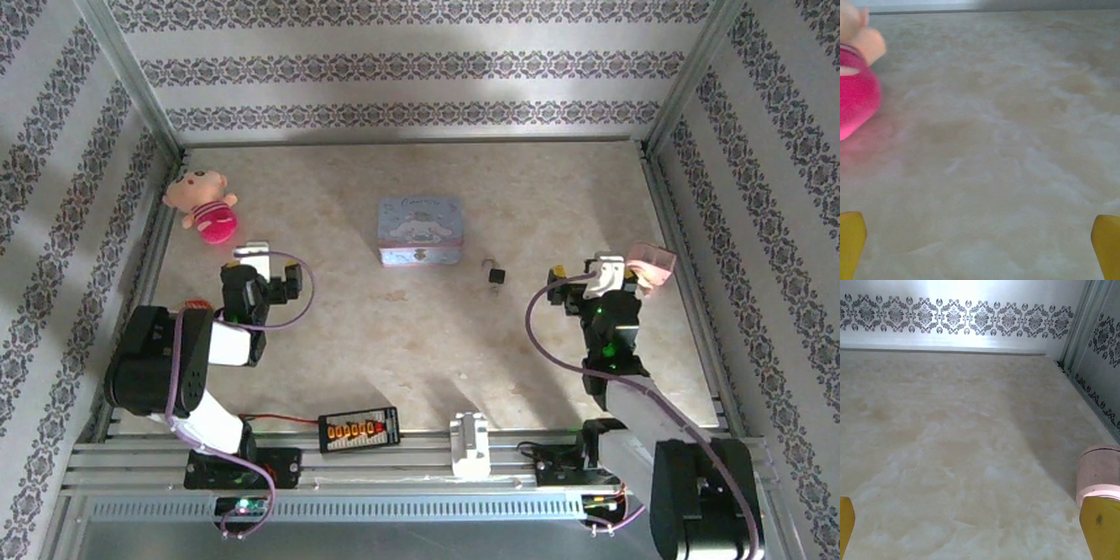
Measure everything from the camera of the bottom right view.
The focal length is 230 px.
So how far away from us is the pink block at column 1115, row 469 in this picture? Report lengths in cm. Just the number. 21.7
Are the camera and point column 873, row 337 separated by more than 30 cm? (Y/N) Y
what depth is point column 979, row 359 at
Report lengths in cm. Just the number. 49.1
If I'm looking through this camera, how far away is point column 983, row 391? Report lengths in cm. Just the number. 40.1
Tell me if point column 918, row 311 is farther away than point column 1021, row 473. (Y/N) Y
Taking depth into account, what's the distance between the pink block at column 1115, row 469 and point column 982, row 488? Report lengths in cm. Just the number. 13.1
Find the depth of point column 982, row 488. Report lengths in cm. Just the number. 25.1
